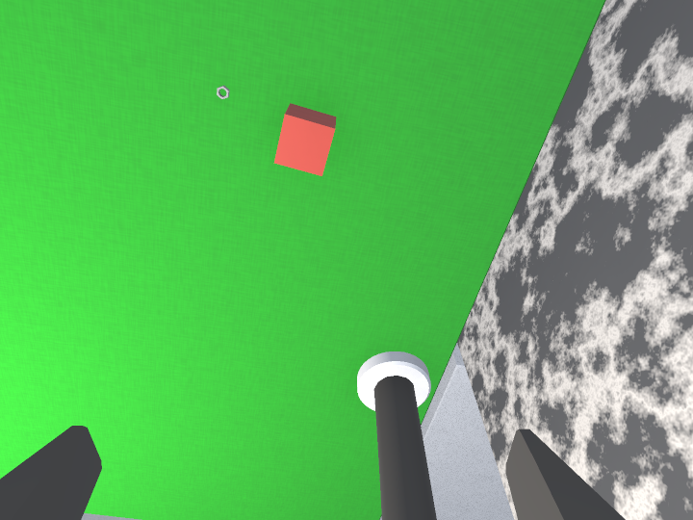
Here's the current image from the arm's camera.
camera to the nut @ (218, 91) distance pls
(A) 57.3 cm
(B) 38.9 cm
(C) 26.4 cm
B
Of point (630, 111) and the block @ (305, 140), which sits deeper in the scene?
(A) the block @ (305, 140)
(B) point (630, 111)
B
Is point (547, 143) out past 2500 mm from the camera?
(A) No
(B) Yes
A
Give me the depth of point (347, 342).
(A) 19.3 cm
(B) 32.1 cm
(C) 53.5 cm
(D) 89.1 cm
C
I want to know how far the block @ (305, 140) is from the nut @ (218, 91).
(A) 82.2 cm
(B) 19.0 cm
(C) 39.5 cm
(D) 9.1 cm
D
